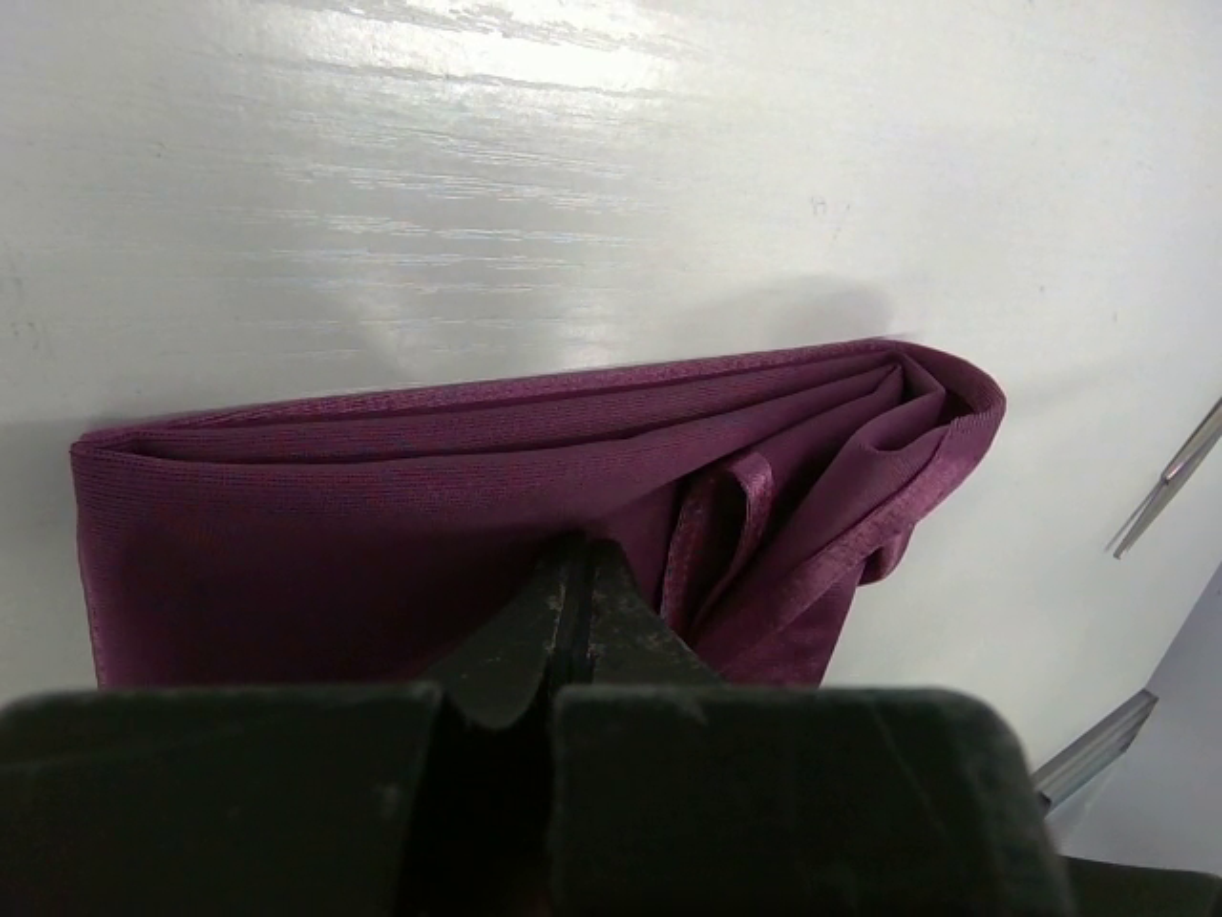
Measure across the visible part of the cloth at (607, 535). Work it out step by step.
True size ≈ 14.8 cm
Edges: (84, 590), (943, 500)
Apparent size = √((943 - 84)² + (590 - 500)²) = 864 px
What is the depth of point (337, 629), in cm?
12.1
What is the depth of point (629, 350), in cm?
13.9
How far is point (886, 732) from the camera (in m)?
0.033
